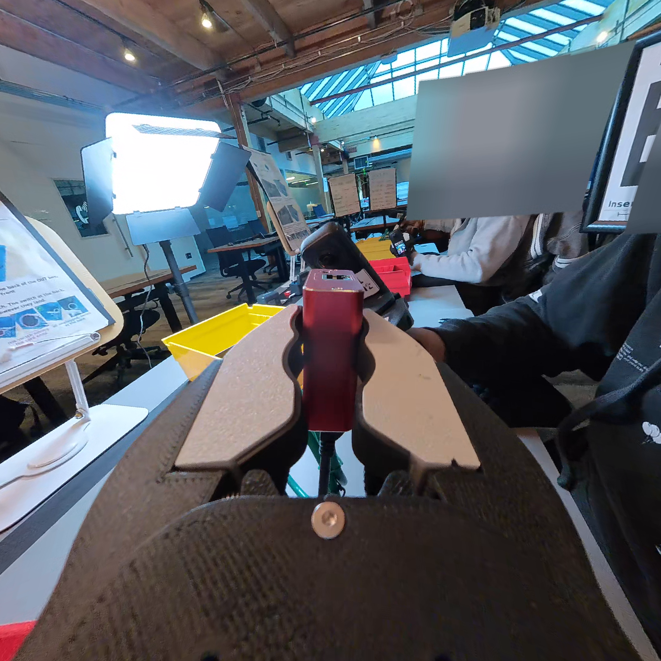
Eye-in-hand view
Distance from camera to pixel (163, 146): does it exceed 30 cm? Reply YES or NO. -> YES
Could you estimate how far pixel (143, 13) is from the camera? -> Around 310.2 cm
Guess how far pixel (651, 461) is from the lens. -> Around 21.8 cm
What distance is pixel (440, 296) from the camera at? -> Around 83.3 cm
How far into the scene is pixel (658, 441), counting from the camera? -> Around 22.1 cm
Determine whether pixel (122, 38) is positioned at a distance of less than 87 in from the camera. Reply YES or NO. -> NO
